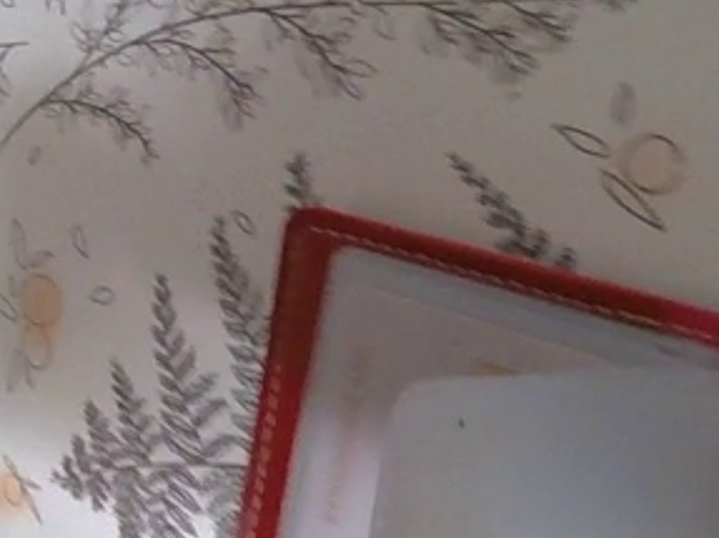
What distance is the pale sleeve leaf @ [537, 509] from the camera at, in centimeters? 12.6 centimeters or so.
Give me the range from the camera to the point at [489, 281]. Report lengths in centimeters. Close to 13.9 centimeters.
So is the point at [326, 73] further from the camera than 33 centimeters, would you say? No
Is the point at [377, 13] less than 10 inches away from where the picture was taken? Yes
